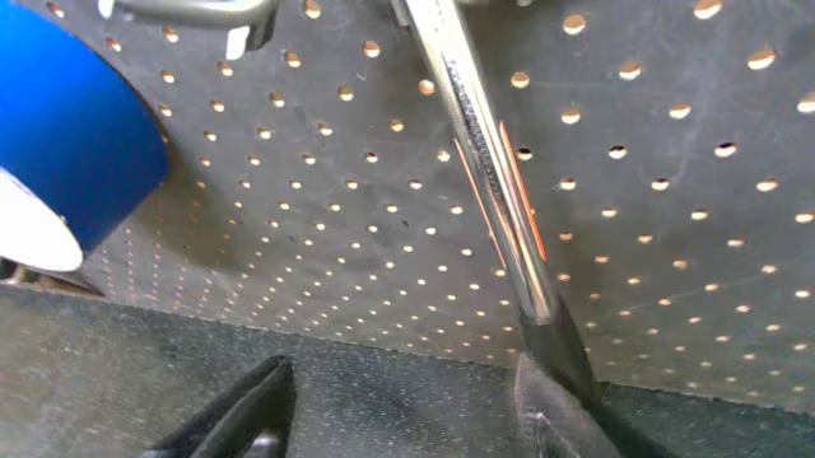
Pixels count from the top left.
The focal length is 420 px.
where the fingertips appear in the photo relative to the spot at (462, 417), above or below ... above
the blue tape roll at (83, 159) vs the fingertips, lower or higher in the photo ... higher
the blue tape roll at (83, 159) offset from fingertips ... 10.8 centimetres to the left, 3.0 centimetres up, 5.8 centimetres forward
